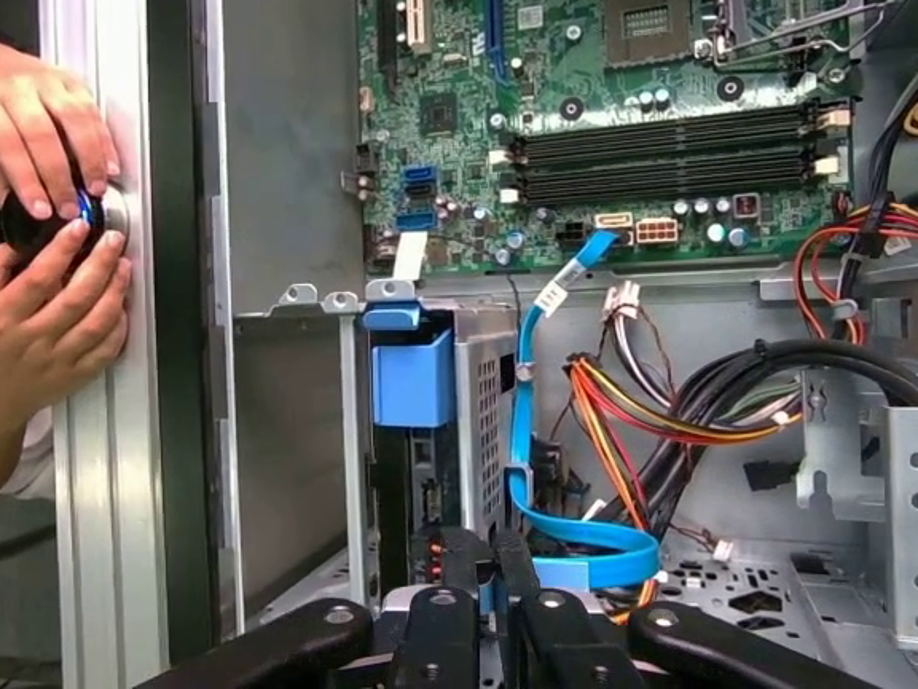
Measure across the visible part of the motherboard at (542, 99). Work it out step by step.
Physical size ≈ 24.1 cm
Endpoints: (360, 99), (850, 99)
Apparent size = 850 - 360 = 490 px
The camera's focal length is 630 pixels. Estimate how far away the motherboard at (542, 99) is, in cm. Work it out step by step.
Distance = focal length × physical size / apparent size = 630 × 24.1 / 490 = 31.0 cm
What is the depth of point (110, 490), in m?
0.45
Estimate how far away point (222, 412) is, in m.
0.21
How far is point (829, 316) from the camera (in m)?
0.28
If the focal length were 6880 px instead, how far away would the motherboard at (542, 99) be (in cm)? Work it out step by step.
Distance = focal length × physical size / apparent size = 6880 × 24.1 / 490 = 338.4 cm
